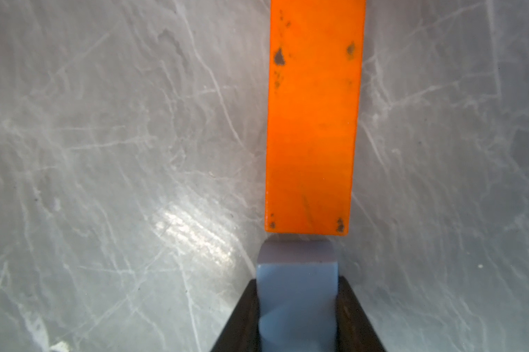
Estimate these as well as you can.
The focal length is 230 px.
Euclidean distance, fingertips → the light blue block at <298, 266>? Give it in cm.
Roughly 2.4cm.

